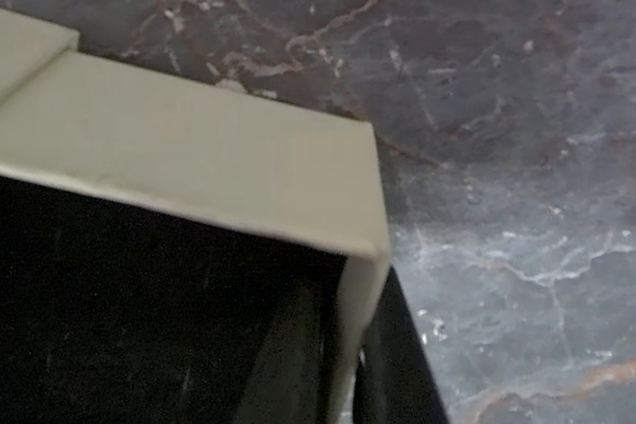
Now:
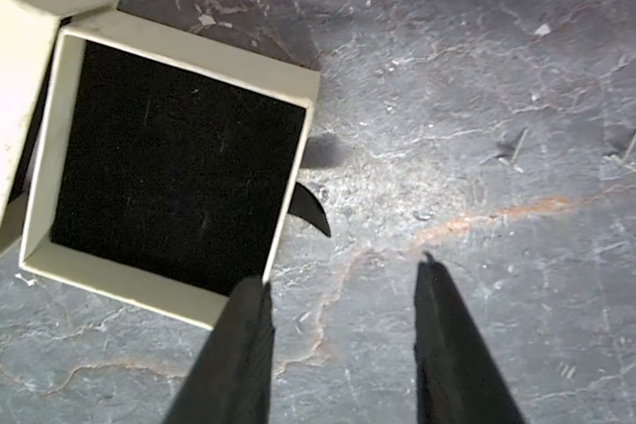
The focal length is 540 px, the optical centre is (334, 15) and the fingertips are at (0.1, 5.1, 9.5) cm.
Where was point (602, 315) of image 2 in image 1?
out of view
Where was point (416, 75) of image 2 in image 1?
[607, 160]
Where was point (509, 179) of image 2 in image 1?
out of view
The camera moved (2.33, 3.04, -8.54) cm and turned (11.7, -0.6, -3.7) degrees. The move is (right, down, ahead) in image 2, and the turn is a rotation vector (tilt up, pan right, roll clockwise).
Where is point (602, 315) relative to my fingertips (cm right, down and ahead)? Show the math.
Match in image 1: out of view, so can't triangulate
Depth ~ 18.6 cm
Right of the camera ~ 9.3 cm
Down from the camera ~ 9.7 cm
From the fingertips = (right, down, depth) - fingertips = (9.3, 9.7, 18.6) - (0.1, 5.1, 9.5) = (9.2, 4.6, 9.1) cm
Is that point where the fingertips would close? no
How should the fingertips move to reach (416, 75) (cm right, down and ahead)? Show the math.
Match in image 1: (607, 160)
Lens distortion: small
With the camera's turn undone = (607, 160) rotated by (-11.7, 0.6, 3.7) degrees = (623, 308)
Parallax in y = 308 - 75 = 233 px
Pixels from centre = 308 - 15 = 293 px
Depth = (focal length * move down - pixels from centre * move ahead) / parallax = (540 * 3.04 - 293 * (-8.54)) / 233 = (1641.6 - (-2502.22)) / 233 = 4143.82 / 233 = 17.8 cm
Right of the camera = (x - centre x) * depth / focal length = (416 - 334) * 17.8 / 540 = 2.7 cm
Down from the camera = (y - centre y) * depth / focal length = (75 - 15) * 17.8 / 540 = 2.0 cm
From the fingertips = (right, down, depth) - fingertips = (2.7, 2.0, 17.8) - (0.1, 5.1, 9.5) = (2.6, -3.1, 8.3) cm
Is that point where the fingertips would close? no
